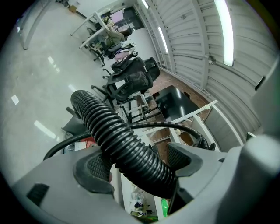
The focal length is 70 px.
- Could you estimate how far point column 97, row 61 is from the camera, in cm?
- roughly 145.5 centimetres
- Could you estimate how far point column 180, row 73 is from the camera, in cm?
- roughly 288.7 centimetres
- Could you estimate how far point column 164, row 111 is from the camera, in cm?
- roughly 140.8 centimetres
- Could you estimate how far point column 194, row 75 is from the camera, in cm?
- roughly 194.1 centimetres
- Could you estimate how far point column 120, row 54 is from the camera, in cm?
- roughly 152.5 centimetres
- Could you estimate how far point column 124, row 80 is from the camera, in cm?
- roughly 94.3 centimetres
